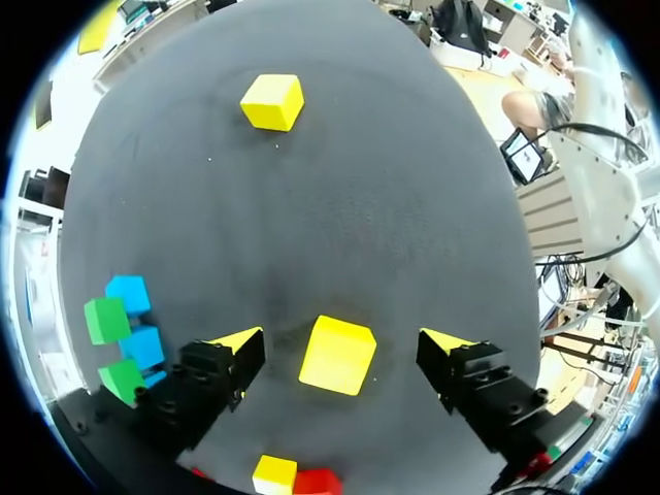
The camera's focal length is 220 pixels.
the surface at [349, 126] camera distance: 5.3 in
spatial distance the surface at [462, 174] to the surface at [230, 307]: 7.2 in
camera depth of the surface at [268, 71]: 5.5 in
